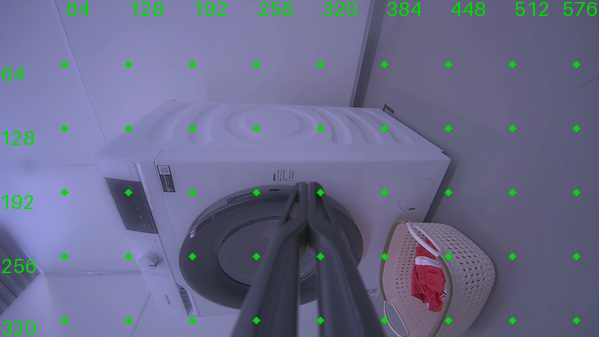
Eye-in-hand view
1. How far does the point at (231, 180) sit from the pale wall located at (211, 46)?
That's roughly 0.681 m.
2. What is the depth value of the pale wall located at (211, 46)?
It's about 0.872 m away.
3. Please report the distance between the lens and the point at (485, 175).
The depth is 0.469 m.
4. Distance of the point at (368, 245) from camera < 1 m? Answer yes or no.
yes
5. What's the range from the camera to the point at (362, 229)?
0.593 m or so.
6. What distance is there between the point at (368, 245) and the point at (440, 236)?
0.188 m or so.
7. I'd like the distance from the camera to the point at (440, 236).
0.488 m or so.
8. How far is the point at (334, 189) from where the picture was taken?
The depth is 0.516 m.
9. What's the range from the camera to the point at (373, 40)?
Roughly 0.924 m from the viewpoint.
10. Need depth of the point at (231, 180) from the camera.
0.489 m or so.
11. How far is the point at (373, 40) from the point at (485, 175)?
0.740 m or so.
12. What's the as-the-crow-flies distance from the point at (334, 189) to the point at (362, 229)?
Roughly 0.157 m.
